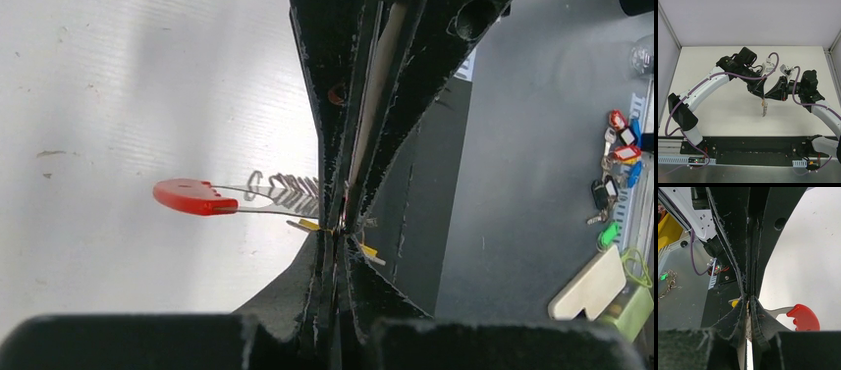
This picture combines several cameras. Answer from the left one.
Prompt: Tell me the distance between the camera and the spot at pixel (x=135, y=263). [cm]
Response: 34.4

Prompt: Is it the spot at pixel (x=624, y=276) or the spot at pixel (x=516, y=281) that's farther from the camera?
Response: spot at pixel (x=624, y=276)

Prompt: Is the distance from the camera to the spot at pixel (x=476, y=125) smaller than the distance from the camera to the spot at pixel (x=149, y=268)? Answer yes or no.
Response: no

Prompt: What distance separates the spot at pixel (x=125, y=7) from the camera? [cm]
Response: 32.9

Prompt: Please tell me the depth of the spot at pixel (x=303, y=156) as seen from the camera. [cm]
Response: 40.1

Prompt: How much distance lies between the spot at pixel (x=135, y=263) and the spot at pixel (x=149, y=268), point to point? [cm]
Response: 1.2

